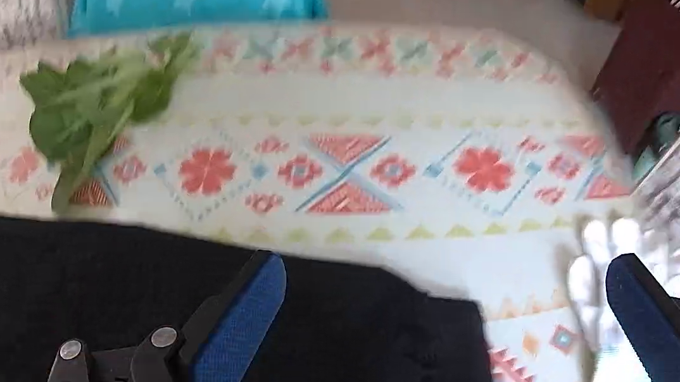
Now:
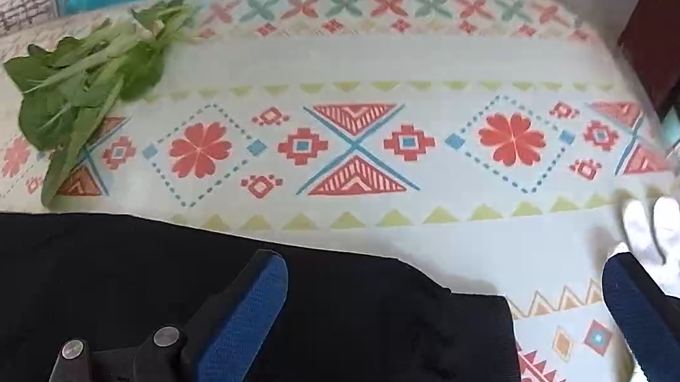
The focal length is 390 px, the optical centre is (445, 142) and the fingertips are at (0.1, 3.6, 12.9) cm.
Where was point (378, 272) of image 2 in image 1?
[367, 278]
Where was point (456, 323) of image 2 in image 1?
[436, 323]
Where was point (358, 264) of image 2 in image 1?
[349, 270]
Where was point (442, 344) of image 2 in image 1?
[425, 341]
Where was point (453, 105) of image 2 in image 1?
[432, 139]
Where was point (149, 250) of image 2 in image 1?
[155, 257]
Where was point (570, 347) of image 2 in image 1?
[537, 347]
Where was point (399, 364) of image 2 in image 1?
[385, 359]
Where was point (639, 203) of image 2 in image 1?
[599, 223]
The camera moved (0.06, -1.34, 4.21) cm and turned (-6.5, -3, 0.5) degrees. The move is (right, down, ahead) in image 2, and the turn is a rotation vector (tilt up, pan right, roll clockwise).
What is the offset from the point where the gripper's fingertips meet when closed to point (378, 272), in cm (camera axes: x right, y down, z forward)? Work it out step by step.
Match in image 1: (367, 278)
Lens distortion: small
With the camera's turn undone = (367, 278) rotated by (6.5, 3, -0.5) degrees = (391, 230)
Parallax in y = 230 - 272 = -42 px
Pixels from centre = 230 - 142 = 88 px
Depth = (focal length × move down - pixels from centre × move ahead) / parallax = (390 × (-1.34) - 88 × 4.21) / (-42) = (-522.6 - 370.48) / (-42) = -893.08 / (-42) = 21.3 cm
Right of the camera ≈ -3.8 cm
Down from the camera ≈ 7.5 cm
Offset = (right, down, depth) - fingertips = (-3.8, 7.5, 21.3) - (0.1, 3.6, 12.9) = (-3.9, 3.9, 8.4) cm
Is that point where the fingertips would close? no
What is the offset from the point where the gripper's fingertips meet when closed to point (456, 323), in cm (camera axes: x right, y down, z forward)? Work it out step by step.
Match in image 1: (436, 323)
Lens distortion: large, but it mostly cancels out here
With the camera's turn undone = (436, 323) rotated by (6.5, 3, -0.5) degrees = (458, 272)
Parallax in y = 272 - 323 = -51 px
Pixels from centre = 272 - 142 = 130 px
Depth = (focal length × move down - pixels from centre × move ahead) / parallax = (390 × (-1.34) - 130 × 4.21) / (-51) = (-522.6 - 547.3) / (-51) = -1069.9 / (-51) = 21.0 cm
Right of the camera ≈ 0.6 cm
Down from the camera ≈ 10.6 cm
Offset = (right, down, depth) - fingertips = (0.6, 10.6, 21.0) - (0.1, 3.6, 12.9) = (0.5, 7.0, 8.1) cm
Is that point where the fingertips would close? no
